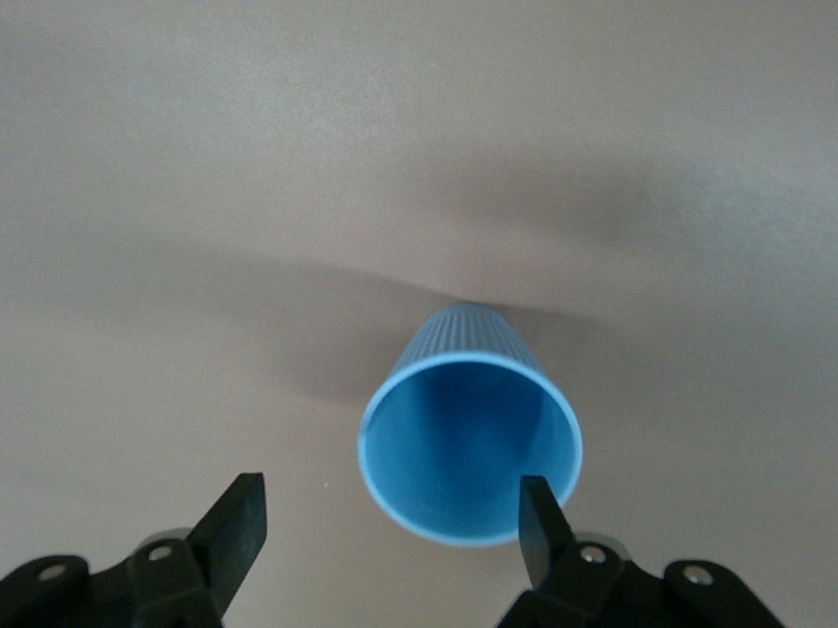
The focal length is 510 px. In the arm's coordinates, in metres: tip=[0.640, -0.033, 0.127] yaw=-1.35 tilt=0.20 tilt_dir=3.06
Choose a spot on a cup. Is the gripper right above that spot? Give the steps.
Cup: pixel (472, 438)
Spot straight below the gripper: (419, 362)
Offset right in the picture ≈ 0.029 m
Offset up in the picture ≈ -0.029 m
Picture right, in the arm's axes = (cos(yaw), sin(yaw)) = (cos(-1.35), sin(-1.35)) = (0.219, -0.976)
Picture up, in the arm's axes = (-sin(yaw), cos(yaw)) = (0.976, 0.219)
Move = offset right · picture right + offset up · picture up = 0.029 · (0.219, -0.976) + (-0.029) · (0.976, 0.219) = (-0.022, -0.035) m
Target = tip + move = (0.640, -0.033) + (-0.022, -0.035) = (0.618, -0.068) m
Distance to move = √((-0.022)² + (-0.035)²) = 0.041 m
Lined up (within 0.02 m)? 0.041 ≥ 0.02, so no
